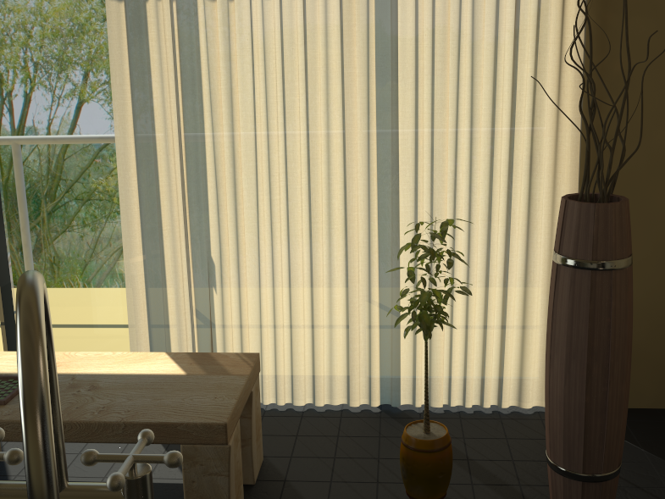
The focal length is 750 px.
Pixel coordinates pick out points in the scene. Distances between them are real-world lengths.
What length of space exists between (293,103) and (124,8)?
711 mm

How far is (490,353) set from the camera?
9.62 ft

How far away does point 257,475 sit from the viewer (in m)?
2.59

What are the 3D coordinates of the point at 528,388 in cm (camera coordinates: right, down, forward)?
(76, 54, 295)

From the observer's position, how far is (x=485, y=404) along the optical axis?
2.98 m

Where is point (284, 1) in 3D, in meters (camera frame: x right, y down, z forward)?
(-0.17, -0.90, 2.68)

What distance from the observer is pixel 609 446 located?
219 centimetres

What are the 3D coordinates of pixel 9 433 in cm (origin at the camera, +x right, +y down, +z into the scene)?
(-91, 52, 216)

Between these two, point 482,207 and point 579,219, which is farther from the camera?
point 482,207

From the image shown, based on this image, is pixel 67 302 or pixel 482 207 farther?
pixel 67 302

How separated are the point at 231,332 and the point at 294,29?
1.20m

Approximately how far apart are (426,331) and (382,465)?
0.67 metres

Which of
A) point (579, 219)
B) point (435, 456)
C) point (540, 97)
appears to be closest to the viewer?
point (579, 219)

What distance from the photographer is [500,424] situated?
2.89 meters

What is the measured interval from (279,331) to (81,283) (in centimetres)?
92

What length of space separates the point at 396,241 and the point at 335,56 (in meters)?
0.73

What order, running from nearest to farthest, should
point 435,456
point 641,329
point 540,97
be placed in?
1. point 435,456
2. point 540,97
3. point 641,329

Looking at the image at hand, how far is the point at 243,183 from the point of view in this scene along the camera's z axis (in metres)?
2.87

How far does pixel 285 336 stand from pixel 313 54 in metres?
1.11

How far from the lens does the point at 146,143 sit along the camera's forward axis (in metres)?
2.86

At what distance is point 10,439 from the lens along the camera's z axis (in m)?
2.17

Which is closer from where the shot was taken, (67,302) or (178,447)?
(178,447)

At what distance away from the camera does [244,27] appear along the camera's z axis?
107 inches
